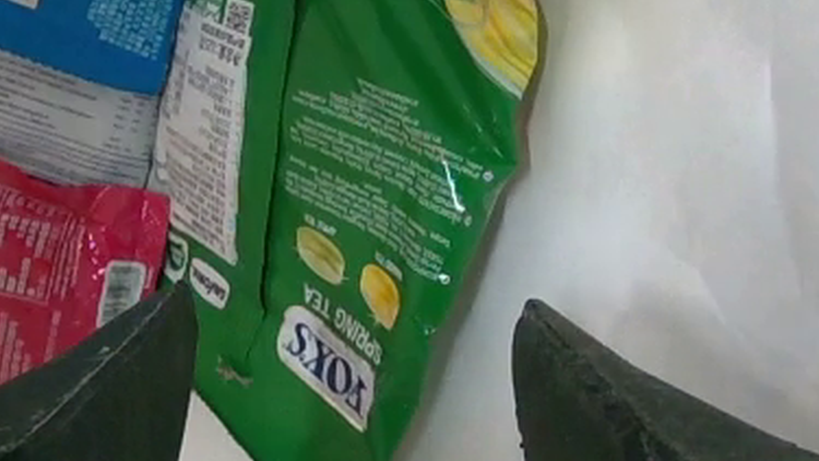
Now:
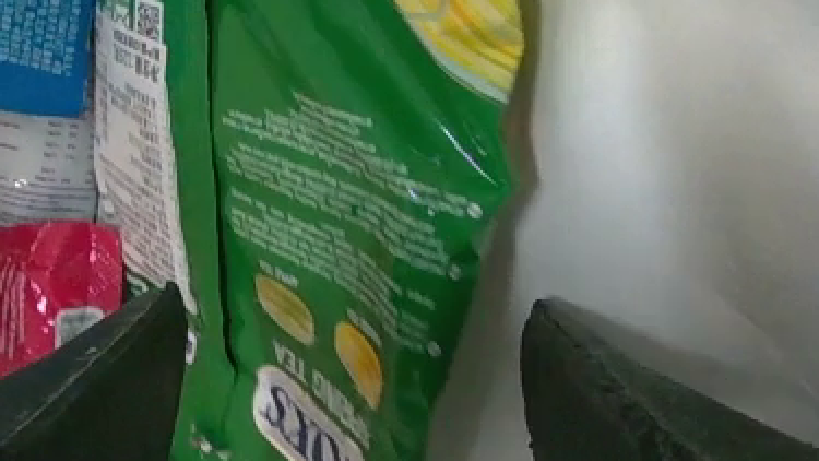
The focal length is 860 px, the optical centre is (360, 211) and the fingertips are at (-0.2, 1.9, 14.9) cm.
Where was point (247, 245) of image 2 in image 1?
[296, 201]
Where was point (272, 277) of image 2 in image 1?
[314, 227]
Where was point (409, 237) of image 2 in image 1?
[437, 191]
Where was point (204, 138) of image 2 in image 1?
[274, 112]
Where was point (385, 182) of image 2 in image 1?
[422, 149]
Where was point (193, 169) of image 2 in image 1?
[259, 137]
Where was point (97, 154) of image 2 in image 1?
[162, 127]
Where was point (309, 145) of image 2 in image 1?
[363, 120]
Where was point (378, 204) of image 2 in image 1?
[414, 167]
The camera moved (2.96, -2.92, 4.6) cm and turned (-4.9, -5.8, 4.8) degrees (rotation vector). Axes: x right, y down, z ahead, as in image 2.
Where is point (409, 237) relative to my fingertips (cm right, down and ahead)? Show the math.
Same point in image 1: (437, 191)
Lens distortion: small
Corrected for the turn = (437, 191) rotated by (4.9, 5.8, -4.8) degrees = (521, 106)
Disparity in y = 106 - 237 = -131 px
Pixels from centre = 106 - 211 = -105 px
Depth = (focal length * move down - pixels from centre * move ahead) / disparity = (860 * (-2.92) - (-105) * 4.6) / (-131) = (-2511.2 - (-483)) / (-131) = -2028.2 / (-131) = 15.5 cm
Right of the camera = (x - centre x) * depth / focal length = (409 - 360) * 15.5 / 860 = 0.9 cm
Down from the camera = (y - centre y) * depth / focal length = (237 - 211) * 15.5 / 860 = 0.5 cm
From the fingertips = (right, down, depth) - fingertips = (0.9, 0.5, 15.5) - (-0.2, 1.9, 14.9) = (1.1, -1.4, 0.6) cm
Would closing now pinch that exact spot? maybe
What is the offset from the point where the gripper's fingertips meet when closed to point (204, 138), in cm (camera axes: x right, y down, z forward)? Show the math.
Same point in image 1: (274, 112)
Lens distortion: small
Corrected for the turn = (274, 112) rotated by (4.9, 5.8, -4.8) degrees = (350, 41)
Disparity in x = 350 - 204 = 146 px
Pixels from centre = 350 - 360 = -10 px
Depth = (focal length * move right - pixels from centre * move ahead) / disparity = (860 * 2.96 - (-10) * 4.6) / 146 = (2545.6 - (-46)) / 146 = 2591.6 / 146 = 17.8 cm
Right of the camera = (x - centre x) * depth / focal length = (204 - 360) * 17.8 / 860 = -3.2 cm
Down from the camera = (y - centre y) * depth / focal length = (138 - 211) * 17.8 / 860 = -1.5 cm
From the fingertips = (right, down, depth) - fingertips = (-3.2, -1.5, 17.8) - (-0.2, 1.9, 14.9) = (-3.0, -3.4, 2.9) cm
Would closing now pinch that exact spot? no
